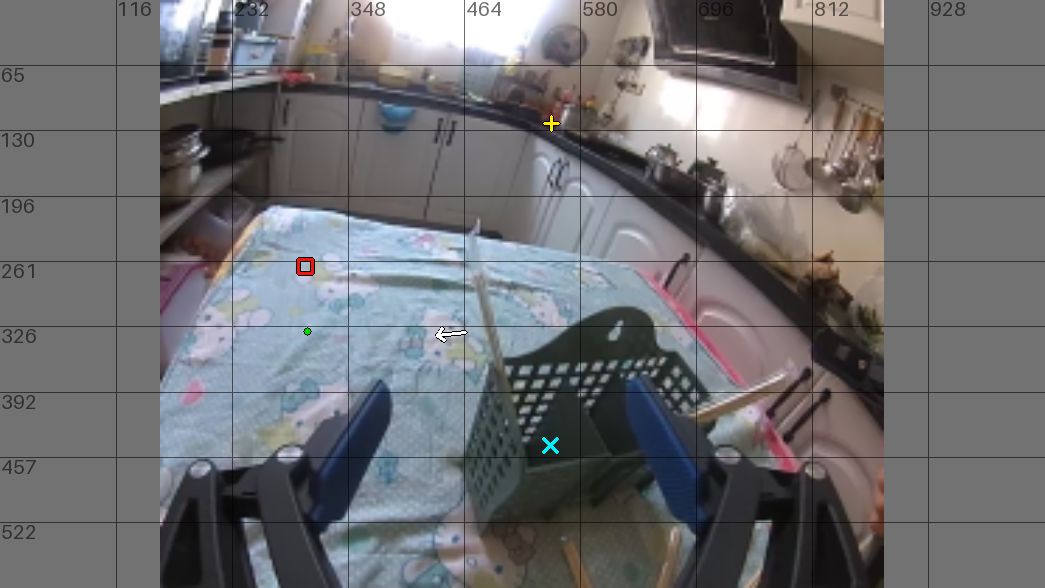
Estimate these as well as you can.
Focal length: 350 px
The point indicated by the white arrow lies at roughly 15 inches from the camera.
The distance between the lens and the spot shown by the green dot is 12 inches.
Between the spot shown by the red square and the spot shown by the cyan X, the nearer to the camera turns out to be the spot shown by the cyan X.
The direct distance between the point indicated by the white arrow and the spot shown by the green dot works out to 6 inches.
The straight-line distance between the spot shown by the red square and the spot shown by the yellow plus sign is 68 inches.
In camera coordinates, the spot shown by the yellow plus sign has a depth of 70 inches.
